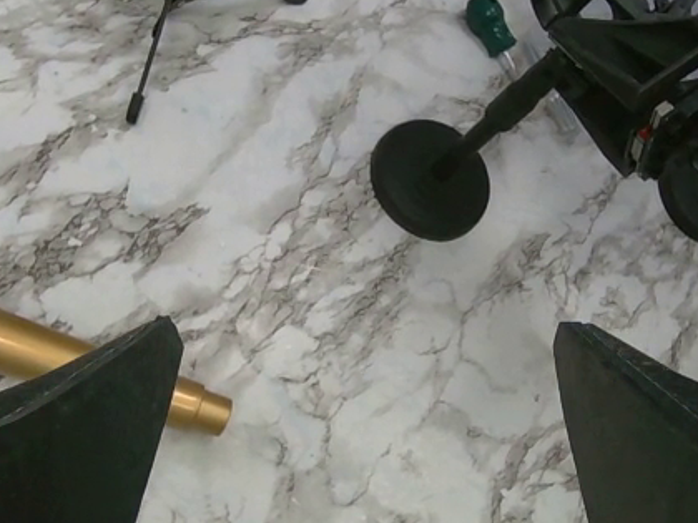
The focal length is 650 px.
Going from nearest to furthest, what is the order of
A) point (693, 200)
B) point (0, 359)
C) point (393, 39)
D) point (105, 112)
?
point (0, 359) < point (105, 112) < point (393, 39) < point (693, 200)

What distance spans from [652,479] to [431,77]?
548mm

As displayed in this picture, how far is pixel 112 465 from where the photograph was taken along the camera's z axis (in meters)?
0.117

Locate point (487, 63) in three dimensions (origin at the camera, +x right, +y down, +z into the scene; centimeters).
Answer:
(13.8, -19.6, 63.4)

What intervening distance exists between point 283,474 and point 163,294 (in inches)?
5.72

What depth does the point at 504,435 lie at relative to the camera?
20.01 inches

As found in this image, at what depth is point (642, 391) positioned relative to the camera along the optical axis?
0.098 m

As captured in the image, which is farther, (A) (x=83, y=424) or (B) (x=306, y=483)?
(B) (x=306, y=483)

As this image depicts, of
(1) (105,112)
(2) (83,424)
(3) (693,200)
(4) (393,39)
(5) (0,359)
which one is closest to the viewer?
(2) (83,424)

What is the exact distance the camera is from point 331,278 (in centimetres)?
49.9

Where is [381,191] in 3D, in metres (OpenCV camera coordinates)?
(0.027, -0.057, 0.533)

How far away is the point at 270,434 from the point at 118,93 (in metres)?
0.268

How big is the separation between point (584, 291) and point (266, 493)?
33.6cm

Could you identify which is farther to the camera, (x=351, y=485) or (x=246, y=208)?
(x=246, y=208)

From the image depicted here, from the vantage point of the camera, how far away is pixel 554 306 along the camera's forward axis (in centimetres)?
56.7

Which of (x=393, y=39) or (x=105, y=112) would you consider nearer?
(x=105, y=112)

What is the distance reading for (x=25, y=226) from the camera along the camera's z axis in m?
0.434

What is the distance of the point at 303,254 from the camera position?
1.629 feet

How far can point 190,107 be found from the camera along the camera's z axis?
504mm

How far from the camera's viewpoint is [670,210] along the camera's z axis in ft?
2.164

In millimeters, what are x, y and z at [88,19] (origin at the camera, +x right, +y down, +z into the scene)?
(-193, -181, 497)

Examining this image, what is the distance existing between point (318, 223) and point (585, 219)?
27.4 cm

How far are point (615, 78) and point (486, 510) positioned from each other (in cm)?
32.1
